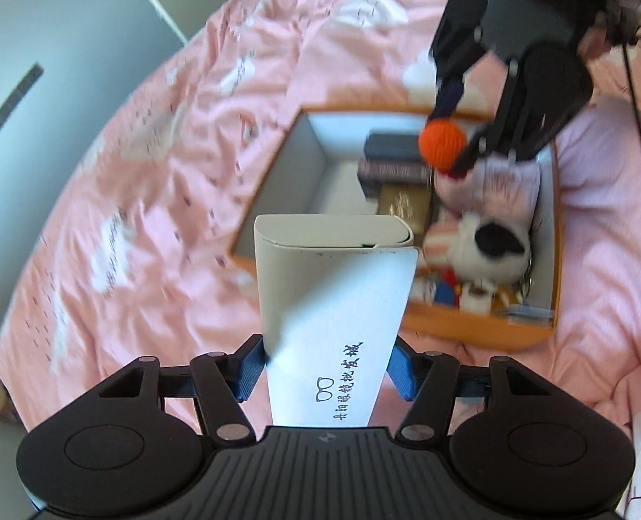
(1) what's the gap in depth from pixel (x=412, y=424) to pixel (x=138, y=31)
I need it in cm.
Solution: about 118.4cm
(2) what's the gap in depth from pixel (x=509, y=274) to pixel (x=85, y=245)
I need it in cm.
Solution: about 25.5cm
(3) what's the gap in depth from pixel (x=405, y=261) to pixel (x=337, y=369)
I need it in cm.
Solution: about 2.1cm
(4) Pixel (x=550, y=123) is how far from the camera, in cm?
Solution: about 12.0cm
(5) Checking: how far is pixel (x=509, y=274) from pixel (x=138, y=31), in cm?
Solution: about 210.3cm
